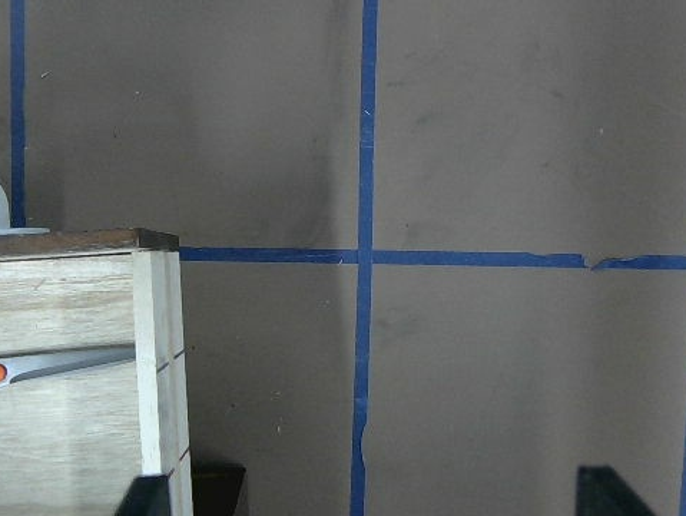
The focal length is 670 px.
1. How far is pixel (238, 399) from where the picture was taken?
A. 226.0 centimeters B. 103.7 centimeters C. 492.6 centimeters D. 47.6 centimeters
D
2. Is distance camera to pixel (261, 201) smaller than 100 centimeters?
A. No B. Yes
B
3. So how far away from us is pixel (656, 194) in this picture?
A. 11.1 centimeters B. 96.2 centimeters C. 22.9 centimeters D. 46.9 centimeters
D
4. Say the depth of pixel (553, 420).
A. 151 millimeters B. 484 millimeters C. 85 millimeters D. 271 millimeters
B
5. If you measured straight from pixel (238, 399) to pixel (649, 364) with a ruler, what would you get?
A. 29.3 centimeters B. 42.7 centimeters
A
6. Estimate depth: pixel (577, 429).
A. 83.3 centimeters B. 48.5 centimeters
B
